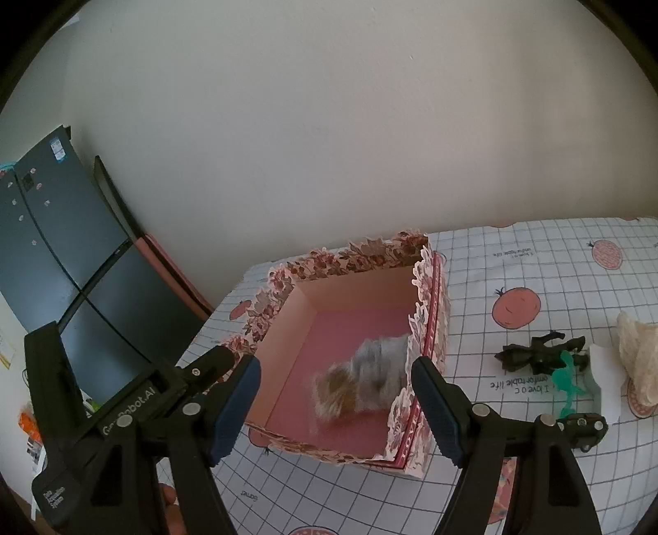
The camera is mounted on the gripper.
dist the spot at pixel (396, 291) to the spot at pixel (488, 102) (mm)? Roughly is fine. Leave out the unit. 366
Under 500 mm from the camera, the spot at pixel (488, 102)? yes
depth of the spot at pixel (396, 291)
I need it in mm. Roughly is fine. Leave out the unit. 335
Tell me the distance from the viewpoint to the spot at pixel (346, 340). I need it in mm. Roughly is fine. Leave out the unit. 361
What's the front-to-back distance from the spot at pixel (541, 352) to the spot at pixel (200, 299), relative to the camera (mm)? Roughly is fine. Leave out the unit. 1274
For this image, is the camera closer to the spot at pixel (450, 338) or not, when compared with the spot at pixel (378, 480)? no
